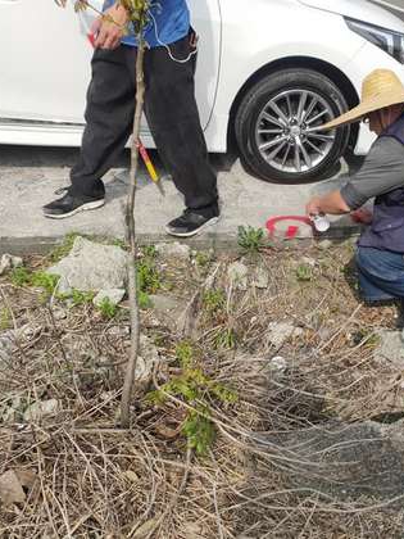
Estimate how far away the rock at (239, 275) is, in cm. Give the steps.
Endpoints: (239, 261), (239, 289)
Real size: about 15.2 cm
Apparent size = 289 - 261 = 28 px
Focal length: about 580 px
Depth = focal length * real size / apparent size = 580 * 15.2 / 28 = 314.9 cm
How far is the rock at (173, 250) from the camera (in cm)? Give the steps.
Endpoints: (155, 249), (191, 249)
Real size: about 20.5 cm
Apparent size = 191 - 155 = 36 px
Depth = focal length * real size / apparent size = 580 * 20.5 / 36 = 330.3 cm
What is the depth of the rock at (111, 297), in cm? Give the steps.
Endpoints: (93, 298), (124, 296)
Real size: about 14.6 cm
Apparent size = sqrt((124 - 93)^2 + (298 - 296)^2) = 31 px
Depth = focal length * real size / apparent size = 580 * 14.6 / 31 = 273.2 cm
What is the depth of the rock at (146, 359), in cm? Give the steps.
Endpoints: (150, 337), (143, 383)
Real size: about 16.8 cm
Apparent size = sqrt((150 - 143)^2 + (383 - 337)^2) = 47 px
Depth = focal length * real size / apparent size = 580 * 16.8 / 47 = 207.3 cm
